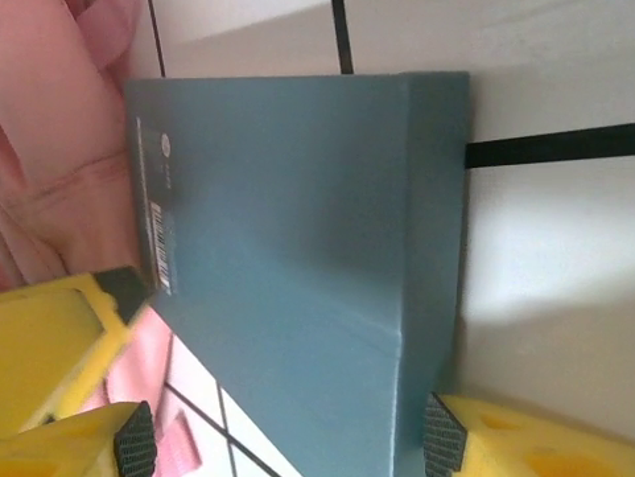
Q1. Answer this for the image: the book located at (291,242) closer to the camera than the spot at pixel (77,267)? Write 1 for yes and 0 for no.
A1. 1

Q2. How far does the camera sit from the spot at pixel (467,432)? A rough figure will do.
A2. 8 centimetres

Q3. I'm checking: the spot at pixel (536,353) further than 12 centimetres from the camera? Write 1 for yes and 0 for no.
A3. 0

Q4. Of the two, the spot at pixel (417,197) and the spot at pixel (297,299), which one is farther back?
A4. the spot at pixel (297,299)

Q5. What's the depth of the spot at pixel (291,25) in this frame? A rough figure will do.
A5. 12 centimetres

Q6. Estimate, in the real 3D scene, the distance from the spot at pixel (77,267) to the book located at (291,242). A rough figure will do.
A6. 14 centimetres

